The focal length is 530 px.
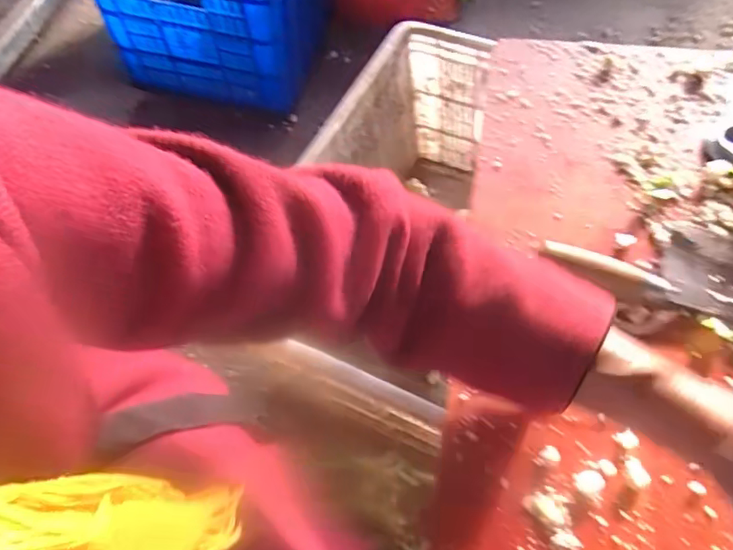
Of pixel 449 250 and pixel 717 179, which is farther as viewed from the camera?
pixel 717 179

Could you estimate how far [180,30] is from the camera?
959 millimetres

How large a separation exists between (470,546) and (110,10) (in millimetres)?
1024

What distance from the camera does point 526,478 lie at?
1.141ft

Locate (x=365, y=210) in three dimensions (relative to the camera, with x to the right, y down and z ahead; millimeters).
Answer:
(1, -35, 292)

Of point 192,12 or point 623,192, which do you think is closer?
point 623,192

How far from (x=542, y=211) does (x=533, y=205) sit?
0.010 meters

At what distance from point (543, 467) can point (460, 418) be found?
0.215ft

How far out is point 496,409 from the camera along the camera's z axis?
378 mm

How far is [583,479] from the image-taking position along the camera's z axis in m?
0.342

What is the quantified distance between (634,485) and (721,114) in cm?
37.1

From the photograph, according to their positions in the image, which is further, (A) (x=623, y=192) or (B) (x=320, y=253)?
(A) (x=623, y=192)

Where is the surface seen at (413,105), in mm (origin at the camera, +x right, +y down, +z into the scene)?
(81, -276, 866)

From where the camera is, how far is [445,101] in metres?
0.833

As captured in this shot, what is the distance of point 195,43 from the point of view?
98.3 cm

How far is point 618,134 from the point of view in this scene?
49.6 centimetres

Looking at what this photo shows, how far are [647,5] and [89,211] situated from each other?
1.245 metres

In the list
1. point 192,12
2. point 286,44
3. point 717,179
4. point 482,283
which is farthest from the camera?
point 286,44

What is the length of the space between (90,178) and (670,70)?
564 millimetres

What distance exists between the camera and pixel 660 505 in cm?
33.0

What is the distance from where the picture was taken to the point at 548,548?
0.326 meters

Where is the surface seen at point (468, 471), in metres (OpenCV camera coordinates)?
(0.071, 0.135, 0.356)

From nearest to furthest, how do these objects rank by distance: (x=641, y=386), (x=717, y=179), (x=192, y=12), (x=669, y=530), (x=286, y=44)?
(x=641, y=386), (x=669, y=530), (x=717, y=179), (x=192, y=12), (x=286, y=44)
